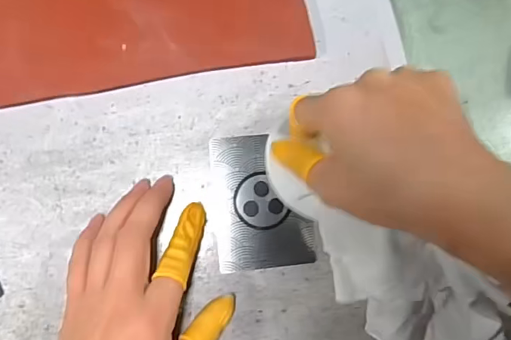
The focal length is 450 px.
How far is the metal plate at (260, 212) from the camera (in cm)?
29.3
